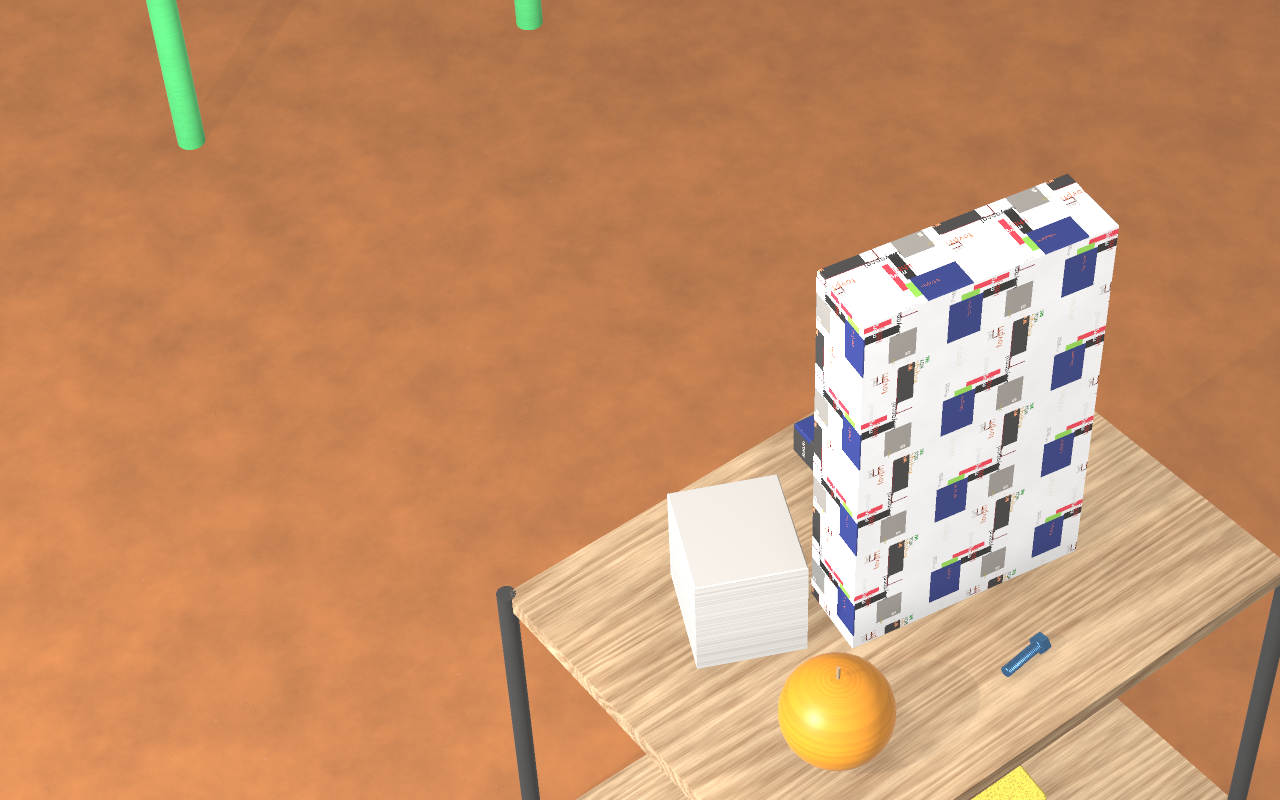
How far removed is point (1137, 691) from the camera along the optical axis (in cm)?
198.4

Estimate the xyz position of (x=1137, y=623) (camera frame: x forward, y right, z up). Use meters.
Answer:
(1.661, 0.332, -0.149)

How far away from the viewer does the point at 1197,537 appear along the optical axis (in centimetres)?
171.1

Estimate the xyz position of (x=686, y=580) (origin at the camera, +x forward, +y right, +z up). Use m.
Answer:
(1.622, 0.030, -0.118)

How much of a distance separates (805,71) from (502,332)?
474 millimetres

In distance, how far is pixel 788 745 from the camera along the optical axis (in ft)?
5.258

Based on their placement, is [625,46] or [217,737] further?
[625,46]

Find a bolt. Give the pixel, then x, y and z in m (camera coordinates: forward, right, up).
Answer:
(1027, 653), at (1.635, 0.255, -0.167)

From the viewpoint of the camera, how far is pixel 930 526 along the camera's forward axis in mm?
1605

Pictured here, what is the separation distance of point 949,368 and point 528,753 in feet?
1.641

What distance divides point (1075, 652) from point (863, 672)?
0.172 meters

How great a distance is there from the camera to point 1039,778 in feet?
6.273

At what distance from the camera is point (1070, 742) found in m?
1.934

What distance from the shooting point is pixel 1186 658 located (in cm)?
200.5

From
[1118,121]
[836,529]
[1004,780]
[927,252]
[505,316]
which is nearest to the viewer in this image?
[927,252]

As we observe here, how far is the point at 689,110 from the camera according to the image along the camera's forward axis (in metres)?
2.510

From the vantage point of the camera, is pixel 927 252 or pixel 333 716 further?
pixel 333 716

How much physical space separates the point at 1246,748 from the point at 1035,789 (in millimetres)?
158
